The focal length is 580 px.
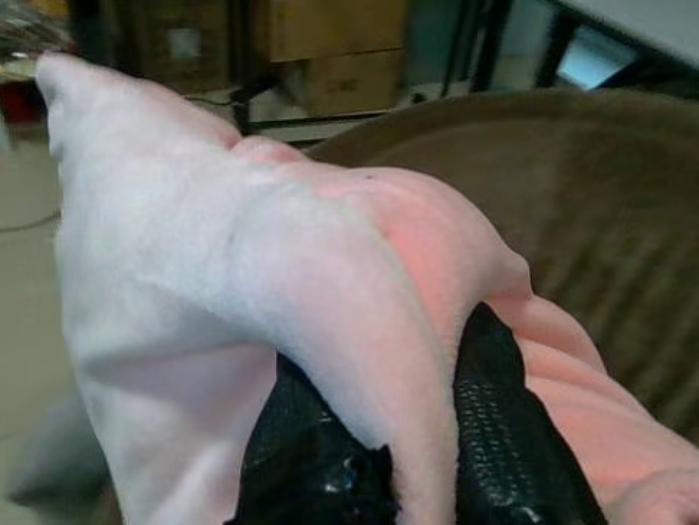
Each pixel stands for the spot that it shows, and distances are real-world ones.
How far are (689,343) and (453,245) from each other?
52.4 cm

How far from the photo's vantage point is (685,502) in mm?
79

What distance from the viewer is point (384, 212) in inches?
2.86

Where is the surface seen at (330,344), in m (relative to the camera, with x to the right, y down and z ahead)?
(-0.002, 0.009, 0.062)

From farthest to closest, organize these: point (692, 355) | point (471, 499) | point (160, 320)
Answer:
point (692, 355), point (160, 320), point (471, 499)

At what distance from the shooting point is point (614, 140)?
1.830 feet

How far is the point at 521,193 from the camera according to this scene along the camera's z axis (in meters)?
0.581

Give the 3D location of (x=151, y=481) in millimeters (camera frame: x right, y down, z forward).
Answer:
(-43, 48, 126)

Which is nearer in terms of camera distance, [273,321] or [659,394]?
[273,321]

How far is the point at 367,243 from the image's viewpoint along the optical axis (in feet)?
0.220

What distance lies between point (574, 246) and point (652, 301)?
3.29 inches

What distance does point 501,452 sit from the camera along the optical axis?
2.32 inches

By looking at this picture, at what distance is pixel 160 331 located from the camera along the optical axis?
0.113m

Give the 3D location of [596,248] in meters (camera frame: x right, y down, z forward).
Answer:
(0.234, -0.013, 0.555)

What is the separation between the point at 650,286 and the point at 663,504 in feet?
1.654

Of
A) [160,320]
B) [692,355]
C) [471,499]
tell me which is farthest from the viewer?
[692,355]

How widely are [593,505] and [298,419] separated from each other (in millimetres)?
31

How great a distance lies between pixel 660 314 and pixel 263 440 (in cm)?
54.4

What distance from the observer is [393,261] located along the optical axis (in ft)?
0.219

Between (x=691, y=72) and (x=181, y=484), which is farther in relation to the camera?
(x=691, y=72)

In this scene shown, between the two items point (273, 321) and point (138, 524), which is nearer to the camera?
point (273, 321)

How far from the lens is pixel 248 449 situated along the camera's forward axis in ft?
0.207

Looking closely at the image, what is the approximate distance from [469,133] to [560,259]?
155 mm
